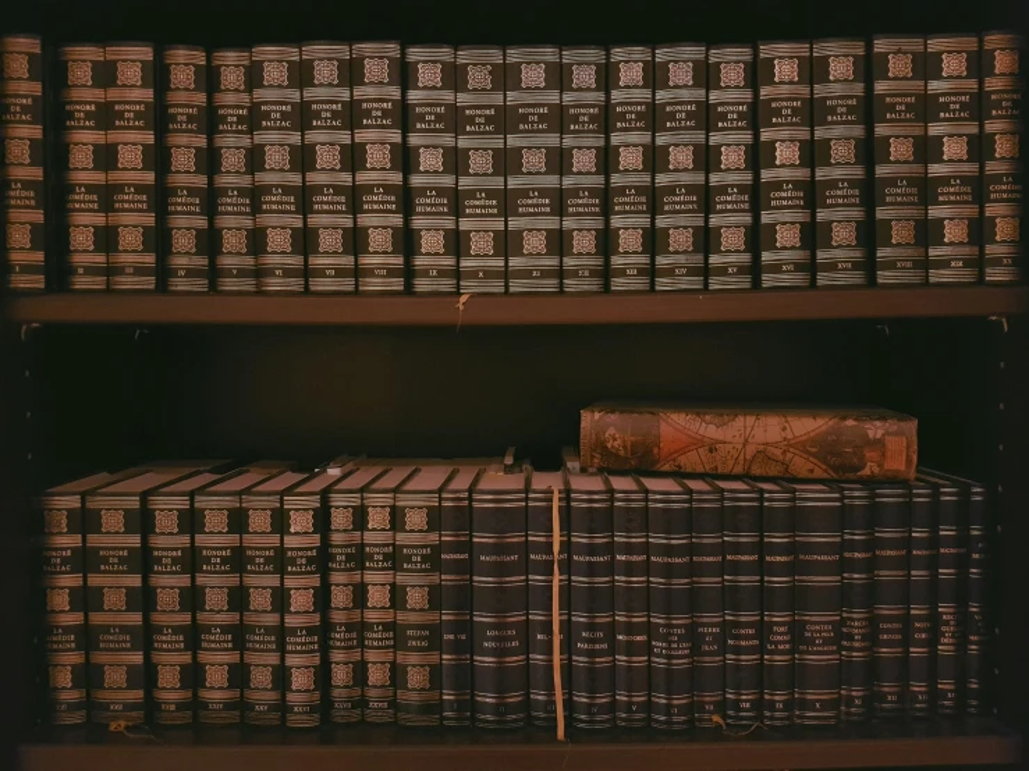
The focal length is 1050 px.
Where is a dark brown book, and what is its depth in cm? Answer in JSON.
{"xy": [379, 166], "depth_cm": 86.0}
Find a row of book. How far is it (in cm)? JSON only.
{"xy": [489, 599], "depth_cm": 86.0}
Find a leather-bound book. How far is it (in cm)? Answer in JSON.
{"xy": [546, 594], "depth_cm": 86.4}
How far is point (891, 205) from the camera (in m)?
0.85
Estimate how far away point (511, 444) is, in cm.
109.0
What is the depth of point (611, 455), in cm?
91.7
